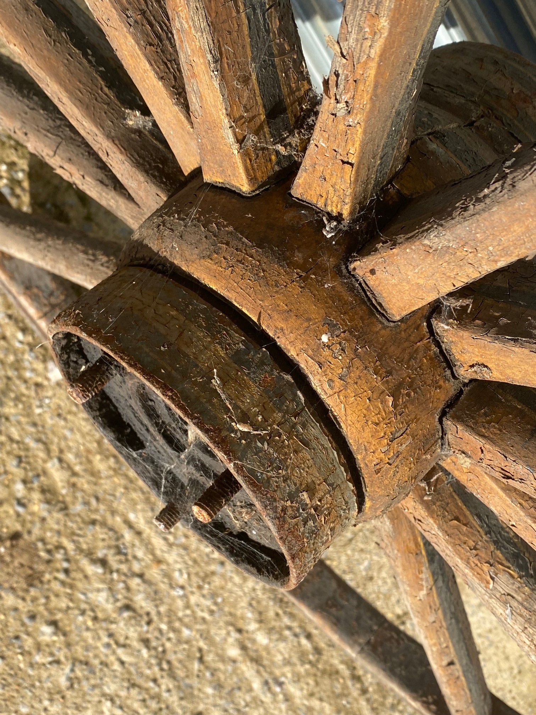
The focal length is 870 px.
depth of the second threaded rod located at [216, 497]
Reply in plain English.
Roughly 46.8 centimetres from the viewpoint.
depth of the threaded bolt located at [92, 380]
Reply in plain English.
Roughly 50.7 centimetres from the viewpoint.
depth of pixel [282, 18]
Reply in plain English.
Roughly 44.8 centimetres from the viewpoint.
depth of pixel [285, 302]
Reply in plain English.
Roughly 45.9 centimetres from the viewpoint.
depth of pixel [181, 247]
Reply in plain English.
Roughly 48.6 centimetres from the viewpoint.
depth of pixel [522, 344]
Reply in plain English.
Roughly 42.7 centimetres from the viewpoint.
Measure how far pixel [181, 247] and the threaded bolt located at [92, 380] are from each other. Reply in plain English.
I get 9.4 centimetres.
